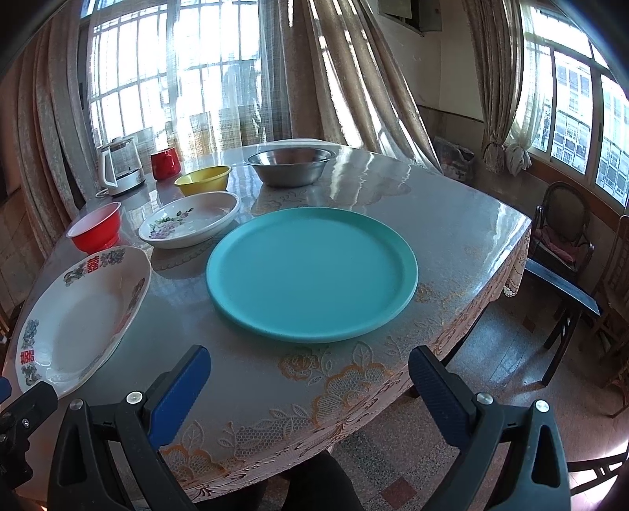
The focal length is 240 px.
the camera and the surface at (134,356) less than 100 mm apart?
nope
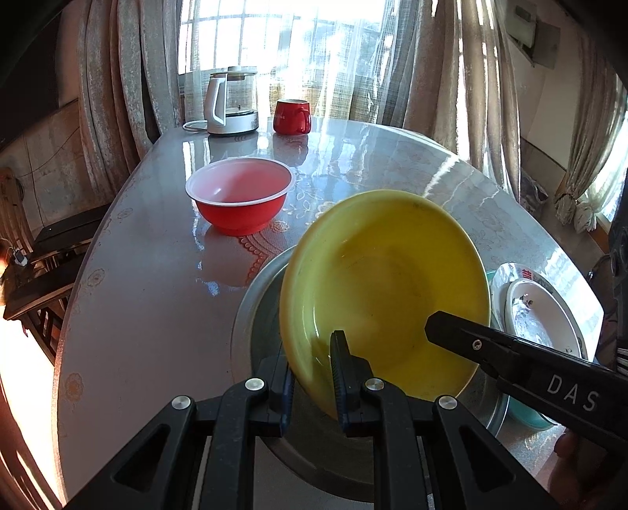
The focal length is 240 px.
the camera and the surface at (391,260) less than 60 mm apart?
nope
